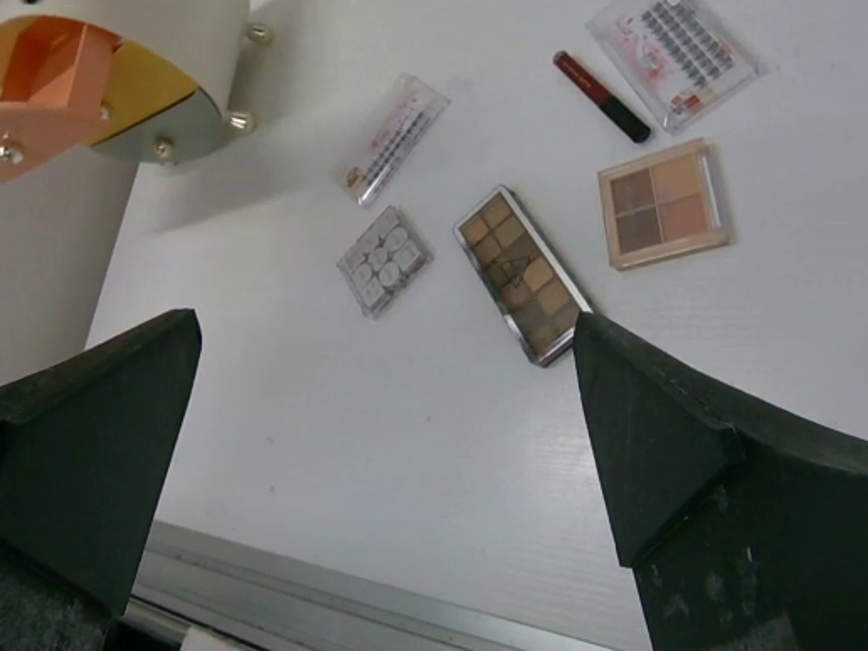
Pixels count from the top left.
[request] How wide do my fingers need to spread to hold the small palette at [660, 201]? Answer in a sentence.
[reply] The span of the small palette at [660, 201] from edge to edge is 6.7 centimetres.
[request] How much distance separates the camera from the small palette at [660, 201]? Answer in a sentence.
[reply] The distance from the camera to the small palette at [660, 201] is 40.1 centimetres.
